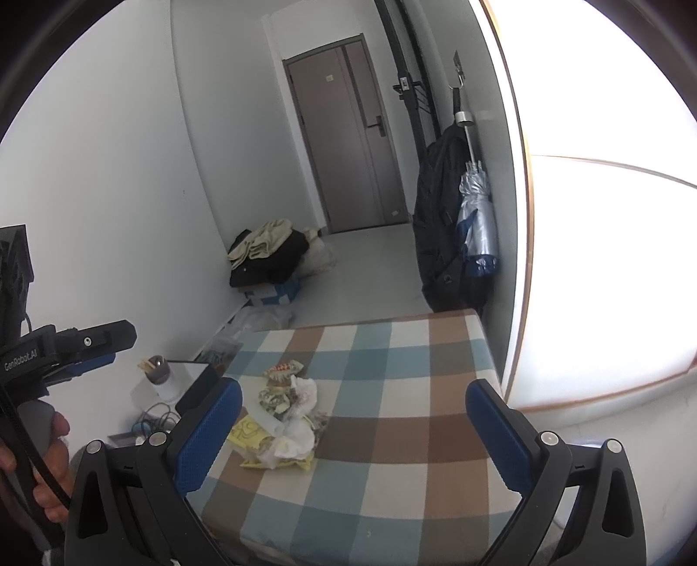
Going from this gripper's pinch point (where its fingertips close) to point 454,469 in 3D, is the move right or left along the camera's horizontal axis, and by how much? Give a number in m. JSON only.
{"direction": "right", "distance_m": 0.100}

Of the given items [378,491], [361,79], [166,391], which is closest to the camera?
[378,491]

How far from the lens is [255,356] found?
18.55 inches

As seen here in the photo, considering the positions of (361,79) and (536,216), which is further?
(361,79)

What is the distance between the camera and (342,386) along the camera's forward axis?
14.46 inches

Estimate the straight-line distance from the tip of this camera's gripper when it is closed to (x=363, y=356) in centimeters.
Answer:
28.5

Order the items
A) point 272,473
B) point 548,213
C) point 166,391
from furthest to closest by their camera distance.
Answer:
point 166,391 > point 548,213 > point 272,473

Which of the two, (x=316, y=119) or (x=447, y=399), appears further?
(x=316, y=119)

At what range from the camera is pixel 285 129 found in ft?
6.941

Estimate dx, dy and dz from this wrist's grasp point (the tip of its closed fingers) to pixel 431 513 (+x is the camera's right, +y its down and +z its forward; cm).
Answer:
(7.1, 16.4, 5.9)

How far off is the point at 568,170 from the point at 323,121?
100.49 inches

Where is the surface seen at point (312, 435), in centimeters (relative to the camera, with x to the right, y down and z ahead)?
(-4.9, 15.2, 27.8)

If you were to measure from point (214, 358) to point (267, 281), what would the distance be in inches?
20.00

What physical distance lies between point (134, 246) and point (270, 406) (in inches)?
41.82

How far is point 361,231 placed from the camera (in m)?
2.602

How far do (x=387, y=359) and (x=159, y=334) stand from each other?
1096 millimetres

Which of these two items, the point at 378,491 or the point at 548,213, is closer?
the point at 378,491

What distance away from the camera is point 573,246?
313mm

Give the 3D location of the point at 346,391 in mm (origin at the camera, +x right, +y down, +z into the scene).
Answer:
(-13, 123, 359)

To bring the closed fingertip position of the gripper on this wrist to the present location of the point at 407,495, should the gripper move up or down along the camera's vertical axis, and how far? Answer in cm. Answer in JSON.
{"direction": "down", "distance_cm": 15.5}

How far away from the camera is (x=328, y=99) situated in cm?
203.8

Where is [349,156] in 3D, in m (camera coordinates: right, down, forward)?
(-0.060, -1.410, 2.331)

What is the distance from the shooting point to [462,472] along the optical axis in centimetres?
21.6

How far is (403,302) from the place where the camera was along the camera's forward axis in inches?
52.20

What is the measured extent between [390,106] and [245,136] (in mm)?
1316

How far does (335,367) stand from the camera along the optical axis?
40.4cm

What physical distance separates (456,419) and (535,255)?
10.68 inches
